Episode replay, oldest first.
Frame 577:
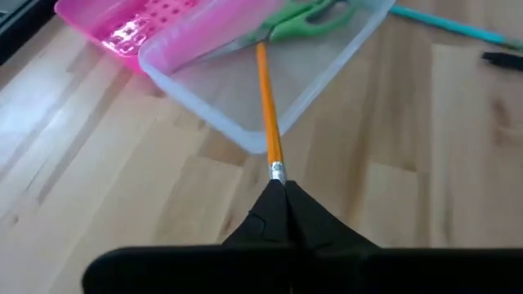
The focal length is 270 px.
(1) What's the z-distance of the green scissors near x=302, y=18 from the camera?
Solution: Roughly 26.3 cm from the viewpoint.
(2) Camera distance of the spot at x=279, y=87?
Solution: 23.3 cm from the camera.
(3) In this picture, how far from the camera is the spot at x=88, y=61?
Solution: I'd say 26.3 cm.
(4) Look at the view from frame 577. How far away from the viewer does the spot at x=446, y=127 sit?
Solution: It's about 20.8 cm away.
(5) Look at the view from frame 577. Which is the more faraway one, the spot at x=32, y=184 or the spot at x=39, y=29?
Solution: I think the spot at x=39, y=29.
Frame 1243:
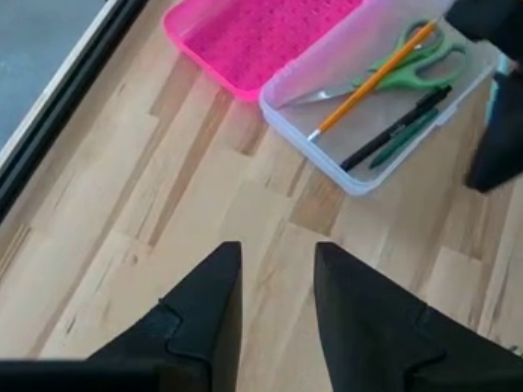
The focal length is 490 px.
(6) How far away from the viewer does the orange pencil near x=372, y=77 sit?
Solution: The camera is 46.3 cm from the orange pencil near x=372, y=77.
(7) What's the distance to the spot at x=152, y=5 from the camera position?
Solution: Roughly 52.3 cm from the viewpoint.
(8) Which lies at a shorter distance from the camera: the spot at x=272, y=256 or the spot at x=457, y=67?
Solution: The spot at x=272, y=256, I think.
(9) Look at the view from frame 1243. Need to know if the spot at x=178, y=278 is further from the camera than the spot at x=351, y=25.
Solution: Nope.
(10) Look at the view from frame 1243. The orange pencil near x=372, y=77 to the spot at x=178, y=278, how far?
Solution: It comes to 25.7 cm.
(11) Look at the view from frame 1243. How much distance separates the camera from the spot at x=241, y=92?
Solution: Roughly 46.7 cm.
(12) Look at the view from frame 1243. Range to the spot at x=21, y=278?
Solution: Roughly 41.0 cm from the viewpoint.
